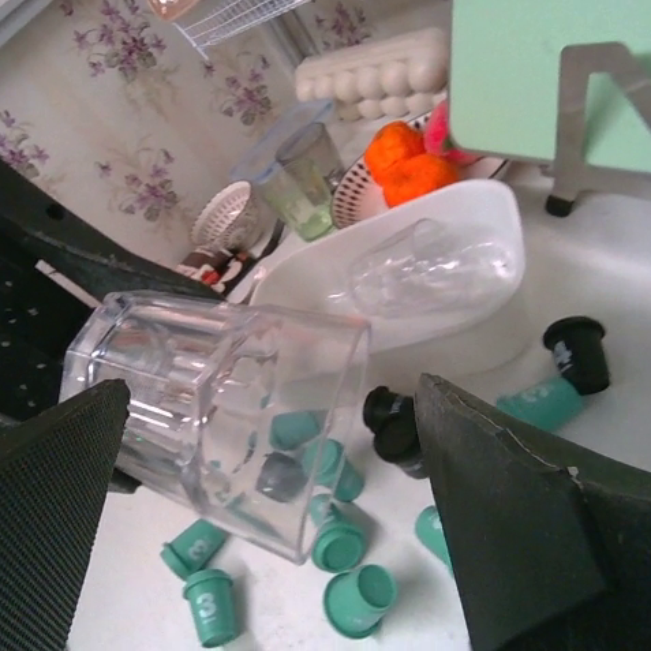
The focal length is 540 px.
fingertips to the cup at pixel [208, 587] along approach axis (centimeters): 2
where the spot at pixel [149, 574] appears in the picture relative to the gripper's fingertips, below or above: below
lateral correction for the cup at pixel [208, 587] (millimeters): 39 to the left
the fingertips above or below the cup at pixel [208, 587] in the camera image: above
